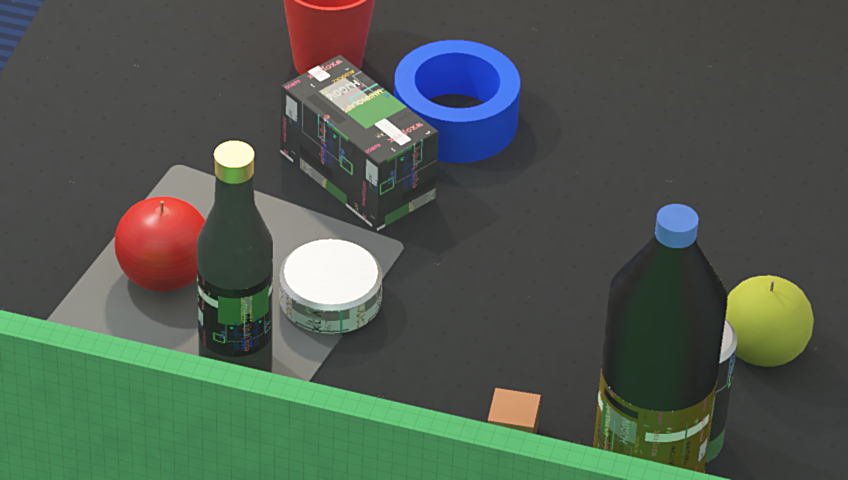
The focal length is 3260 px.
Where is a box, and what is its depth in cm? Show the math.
Position in the image: (359, 142)
Endpoints: (287, 82), (430, 200)
Apparent size = sqrt((430 - 287)^2 + (200 - 82)^2) = 185 px
Physical size: about 15.9 cm
Depth = focal length * physical size / apparent size = 3260 * 15.9 / 185 = 280.2 cm
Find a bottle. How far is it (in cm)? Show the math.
Position in the image: (662, 349)
Endpoints: (605, 327), (721, 342)
Apparent size = sqrt((721 - 605)^2 + (342 - 327)^2) = 117 px
Physical size: about 8.6 cm
Depth = focal length * physical size / apparent size = 3260 * 8.6 / 117 = 239.6 cm
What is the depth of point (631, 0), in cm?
303.5
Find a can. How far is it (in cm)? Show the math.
Position in the image: (330, 286)
Endpoints: (279, 287), (381, 287)
Apparent size = 381 - 279 = 102 px
Physical size: about 8.4 cm
Depth = focal length * physical size / apparent size = 3260 * 8.4 / 102 = 268.5 cm
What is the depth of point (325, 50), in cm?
289.9
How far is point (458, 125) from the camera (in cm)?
283.2
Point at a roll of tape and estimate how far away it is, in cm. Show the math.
Position in the image: (464, 78)
Endpoints: (400, 101), (518, 101)
Apparent size = 518 - 400 = 118 px
Physical size: about 10.3 cm
Depth = focal length * physical size / apparent size = 3260 * 10.3 / 118 = 284.6 cm
